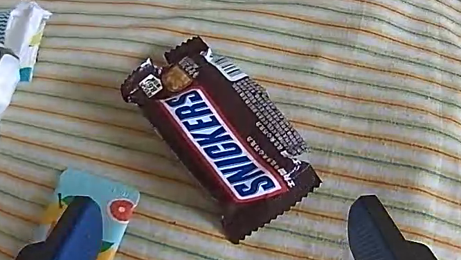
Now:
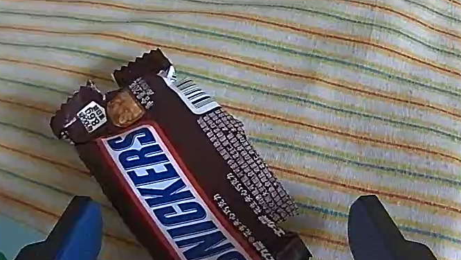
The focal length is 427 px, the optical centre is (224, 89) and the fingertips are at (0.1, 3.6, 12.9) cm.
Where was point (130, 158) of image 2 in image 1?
[184, 112]
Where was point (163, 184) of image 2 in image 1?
[209, 130]
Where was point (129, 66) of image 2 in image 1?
[177, 49]
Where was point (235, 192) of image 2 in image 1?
[263, 135]
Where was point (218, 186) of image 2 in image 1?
[250, 131]
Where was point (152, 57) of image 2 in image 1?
[194, 42]
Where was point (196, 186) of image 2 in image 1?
[233, 131]
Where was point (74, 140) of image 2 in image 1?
[138, 102]
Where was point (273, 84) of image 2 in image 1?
[286, 61]
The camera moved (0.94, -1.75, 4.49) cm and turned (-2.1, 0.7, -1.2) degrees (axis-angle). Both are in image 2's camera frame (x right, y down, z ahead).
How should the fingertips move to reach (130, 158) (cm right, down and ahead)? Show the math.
Same point in image 1: (184, 112)
Lens distortion: small
With the camera's turn undone = (184, 112) rotated by (2.1, -0.7, 1.2) degrees = (178, 95)
Disparity in y = 95 - 158 = -63 px
Pixels from centre = 95 - 89 = 6 px
Depth = (focal length * move down - pixels from centre * move ahead) / disparity = (427 * (-1.75) - 6 * 4.49) / (-63) = (-747.25 - 26.94) / (-63) = -774.19 / (-63) = 12.3 cm
Right of the camera = (x - centre x) * depth / focal length = (130 - 224) * 12.3 / 427 = -2.7 cm
Down from the camera = (y - centre y) * depth / focal length = (158 - 89) * 12.3 / 427 = 2.0 cm
Offset = (right, down, depth) - fingertips = (-2.7, 2.0, 12.3) - (0.1, 3.6, 12.9) = (-2.8, -1.6, -0.6) cm
Between the fingers? maybe
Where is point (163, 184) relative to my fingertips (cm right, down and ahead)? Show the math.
Same point in image 1: (209, 130)
Lens distortion: small
With the camera's turn undone = (209, 130) rotated by (2.1, -0.7, 1.2) degrees = (203, 114)
Disparity in y = 114 - 184 = -70 px
Pixels from centre = 114 - 89 = 25 px
Depth = (focal length * move down - pixels from centre * move ahead) / disparity = (427 * (-1.75) - 25 * 4.49) / (-70) = (-747.25 - 112.25) / (-70) = -859.5 / (-70) = 12.3 cm
Right of the camera = (x - centre x) * depth / focal length = (163 - 224) * 12.3 / 427 = -1.8 cm
Down from the camera = (y - centre y) * depth / focal length = (184 - 89) * 12.3 / 427 = 2.7 cm
Offset = (right, down, depth) - fingertips = (-1.8, 2.7, 12.3) - (0.1, 3.6, 12.9) = (-1.9, -0.9, -0.6) cm
Between the fingers? yes
